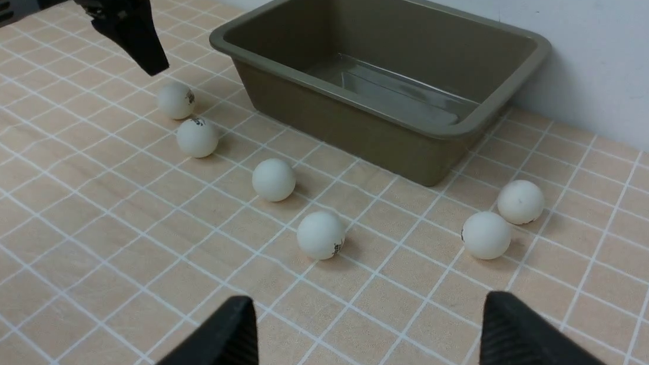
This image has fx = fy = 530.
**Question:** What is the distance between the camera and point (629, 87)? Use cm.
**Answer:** 53.2

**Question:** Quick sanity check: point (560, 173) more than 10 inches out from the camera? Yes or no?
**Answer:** yes

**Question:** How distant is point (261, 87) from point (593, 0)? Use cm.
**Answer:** 34.1

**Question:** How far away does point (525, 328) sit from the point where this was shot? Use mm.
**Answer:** 94

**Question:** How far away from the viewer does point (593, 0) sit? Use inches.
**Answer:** 20.1

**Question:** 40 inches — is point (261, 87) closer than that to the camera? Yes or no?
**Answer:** yes

